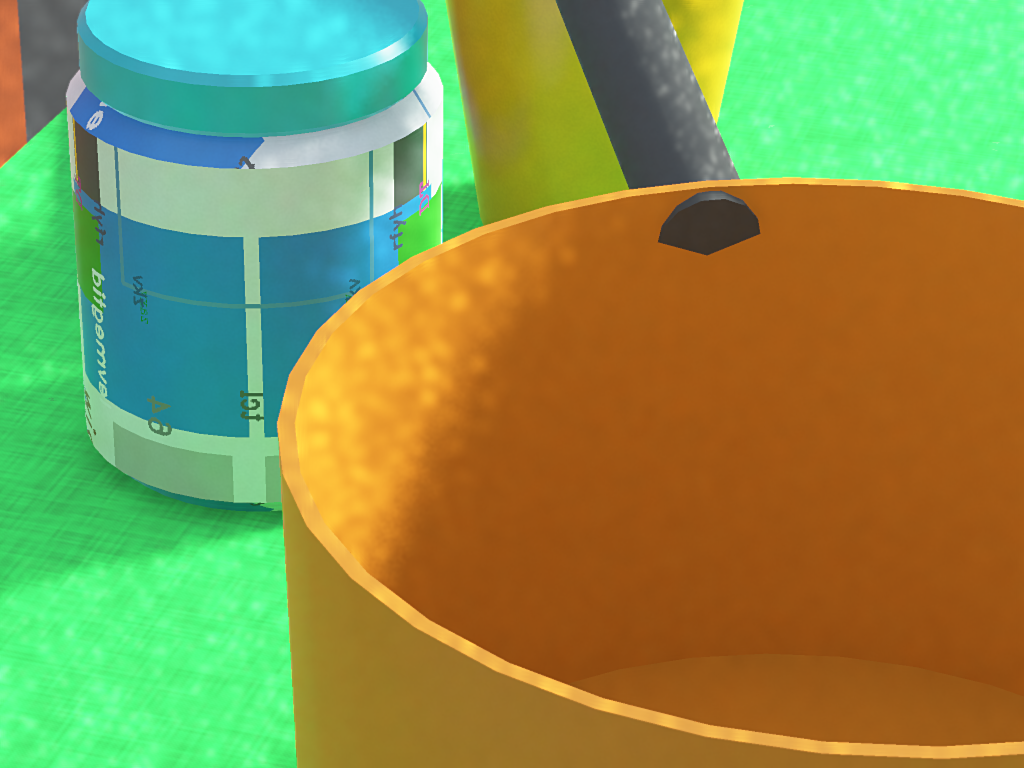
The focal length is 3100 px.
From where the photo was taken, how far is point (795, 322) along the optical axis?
63.7 cm

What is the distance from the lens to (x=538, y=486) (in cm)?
63.6

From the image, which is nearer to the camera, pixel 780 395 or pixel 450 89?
pixel 780 395

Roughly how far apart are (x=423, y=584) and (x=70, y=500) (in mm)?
144

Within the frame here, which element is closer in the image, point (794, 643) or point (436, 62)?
point (794, 643)

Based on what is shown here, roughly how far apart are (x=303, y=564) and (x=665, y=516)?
0.15m

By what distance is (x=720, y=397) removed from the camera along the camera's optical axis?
64.3cm

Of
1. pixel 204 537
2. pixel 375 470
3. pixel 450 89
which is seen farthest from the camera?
pixel 450 89

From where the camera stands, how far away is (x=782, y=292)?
634 millimetres

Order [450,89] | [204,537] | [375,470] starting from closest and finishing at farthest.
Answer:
[375,470]
[204,537]
[450,89]

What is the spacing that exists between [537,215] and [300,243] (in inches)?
3.90

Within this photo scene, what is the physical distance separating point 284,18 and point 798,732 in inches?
7.89

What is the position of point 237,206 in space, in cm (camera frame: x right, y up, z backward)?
(-6.1, 3.9, -68.6)

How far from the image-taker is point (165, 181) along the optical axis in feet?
2.25

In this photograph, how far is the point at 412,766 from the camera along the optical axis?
19.44 inches

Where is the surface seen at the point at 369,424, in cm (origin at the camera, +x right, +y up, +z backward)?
(-2.7, -0.8, -58.7)

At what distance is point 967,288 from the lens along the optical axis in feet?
2.06

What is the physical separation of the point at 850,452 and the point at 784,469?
14 mm

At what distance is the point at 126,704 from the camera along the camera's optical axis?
661 millimetres

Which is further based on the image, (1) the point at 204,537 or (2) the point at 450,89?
(2) the point at 450,89

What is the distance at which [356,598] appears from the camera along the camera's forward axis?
1.613 ft

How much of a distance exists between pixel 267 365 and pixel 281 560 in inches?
1.78

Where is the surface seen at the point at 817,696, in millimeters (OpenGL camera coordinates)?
(65, -66, -659)
